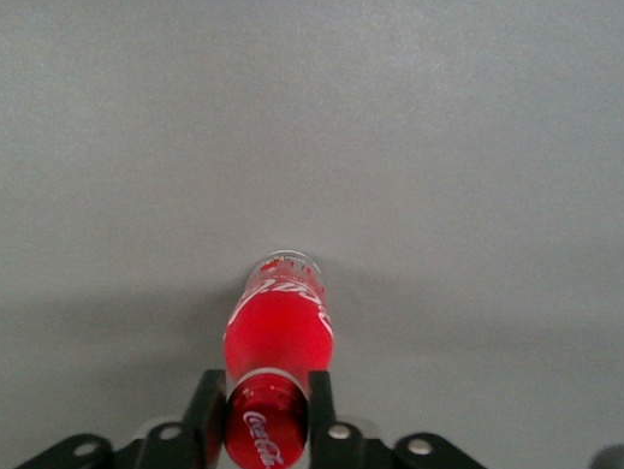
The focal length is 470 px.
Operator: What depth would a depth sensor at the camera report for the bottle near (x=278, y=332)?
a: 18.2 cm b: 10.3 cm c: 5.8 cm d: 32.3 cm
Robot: a
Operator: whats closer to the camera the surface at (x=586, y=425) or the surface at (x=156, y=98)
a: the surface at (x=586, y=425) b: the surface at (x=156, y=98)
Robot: b
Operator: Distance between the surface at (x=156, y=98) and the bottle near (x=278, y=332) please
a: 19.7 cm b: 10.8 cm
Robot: a
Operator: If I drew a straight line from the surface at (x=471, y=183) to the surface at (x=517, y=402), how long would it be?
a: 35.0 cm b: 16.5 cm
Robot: b
